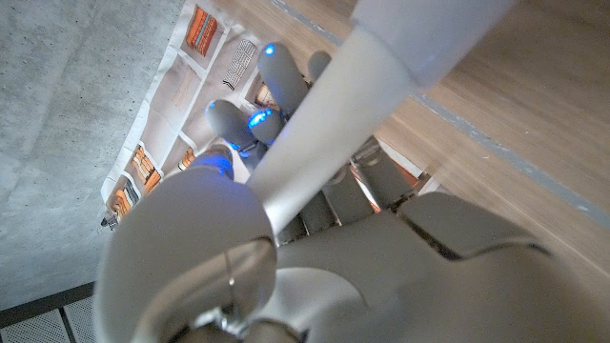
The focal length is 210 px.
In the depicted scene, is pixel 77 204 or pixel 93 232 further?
pixel 93 232

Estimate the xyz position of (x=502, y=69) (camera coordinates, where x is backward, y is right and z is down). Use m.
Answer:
(-0.105, 0.100, -0.049)

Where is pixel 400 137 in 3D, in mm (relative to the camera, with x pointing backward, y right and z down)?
(-339, 160, -58)

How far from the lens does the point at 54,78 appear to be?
0.630 metres

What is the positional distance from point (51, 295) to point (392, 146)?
1.781m

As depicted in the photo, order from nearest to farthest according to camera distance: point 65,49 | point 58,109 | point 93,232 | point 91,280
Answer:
point 65,49
point 58,109
point 93,232
point 91,280

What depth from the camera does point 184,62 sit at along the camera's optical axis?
72.4 cm

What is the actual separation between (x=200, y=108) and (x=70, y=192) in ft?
2.271

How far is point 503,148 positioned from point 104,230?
1.506m

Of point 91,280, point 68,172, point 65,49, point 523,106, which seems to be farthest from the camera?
point 91,280

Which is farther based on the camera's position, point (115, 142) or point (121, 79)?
point (115, 142)

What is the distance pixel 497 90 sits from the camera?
11.9cm

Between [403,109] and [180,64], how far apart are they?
0.779 m

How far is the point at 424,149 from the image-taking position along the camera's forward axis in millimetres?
300

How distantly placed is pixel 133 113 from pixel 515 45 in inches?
42.31

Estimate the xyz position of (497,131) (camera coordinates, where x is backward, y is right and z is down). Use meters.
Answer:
(-0.148, 0.138, -0.029)

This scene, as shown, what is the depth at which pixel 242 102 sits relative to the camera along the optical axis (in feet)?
1.988

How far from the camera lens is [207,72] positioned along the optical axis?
67.6 centimetres

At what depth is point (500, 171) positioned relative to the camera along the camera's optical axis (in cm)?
19.1

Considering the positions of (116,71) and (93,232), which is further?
(93,232)

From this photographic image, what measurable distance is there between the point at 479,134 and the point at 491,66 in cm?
7.6

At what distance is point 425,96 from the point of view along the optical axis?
0.180m

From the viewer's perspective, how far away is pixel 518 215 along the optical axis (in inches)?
9.68
